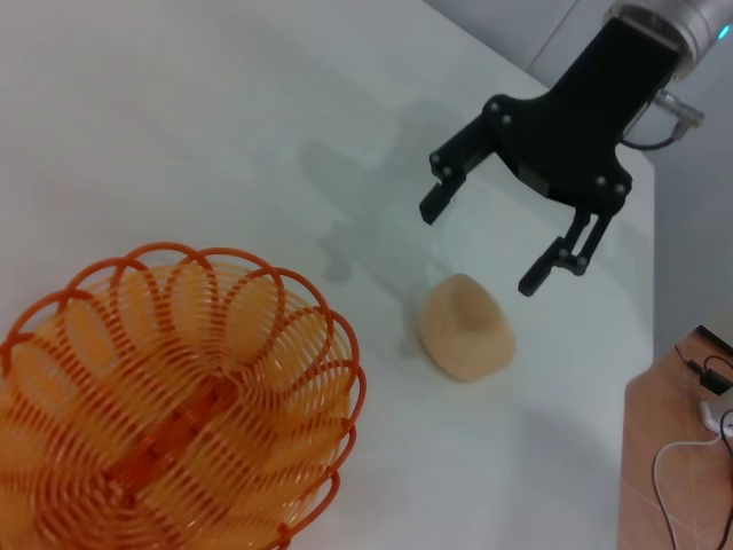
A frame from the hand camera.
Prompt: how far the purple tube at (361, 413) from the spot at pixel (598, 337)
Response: There isn't a purple tube in this view.

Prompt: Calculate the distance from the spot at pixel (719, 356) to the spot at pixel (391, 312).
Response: My estimate is 1.725 m.

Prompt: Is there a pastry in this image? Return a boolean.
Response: True

